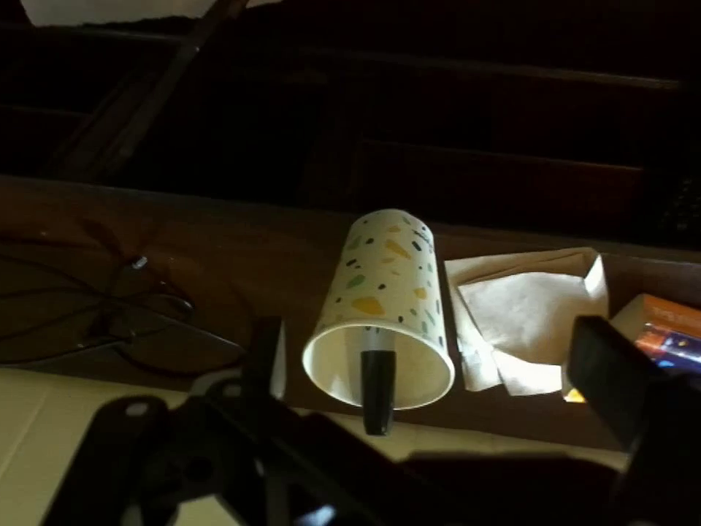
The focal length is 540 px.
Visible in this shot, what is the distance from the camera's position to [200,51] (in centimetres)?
53.4

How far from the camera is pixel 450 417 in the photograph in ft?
1.883

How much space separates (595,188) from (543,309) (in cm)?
14.5

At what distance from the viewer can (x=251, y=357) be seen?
0.132 m

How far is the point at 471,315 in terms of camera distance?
1.379ft

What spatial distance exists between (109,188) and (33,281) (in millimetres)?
149

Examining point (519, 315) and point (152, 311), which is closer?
point (519, 315)

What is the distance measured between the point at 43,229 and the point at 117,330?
125mm

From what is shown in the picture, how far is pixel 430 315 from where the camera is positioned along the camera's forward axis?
0.305 meters

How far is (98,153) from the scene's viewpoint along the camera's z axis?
0.428 meters

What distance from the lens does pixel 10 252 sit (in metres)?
0.447

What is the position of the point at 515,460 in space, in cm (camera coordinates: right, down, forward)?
(2.9, 3.5, 9.7)

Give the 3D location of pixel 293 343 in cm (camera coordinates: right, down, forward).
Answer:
(-5.4, 7.6, 50.4)

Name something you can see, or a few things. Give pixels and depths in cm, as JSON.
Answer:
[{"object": "cabinet", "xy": [270, 255], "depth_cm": 41.8}, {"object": "white cup", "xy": [385, 282], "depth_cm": 30.6}]

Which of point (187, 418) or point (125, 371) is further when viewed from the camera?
point (125, 371)

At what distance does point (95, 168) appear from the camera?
1.354 feet

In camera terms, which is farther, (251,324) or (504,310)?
(251,324)

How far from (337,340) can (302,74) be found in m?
0.342
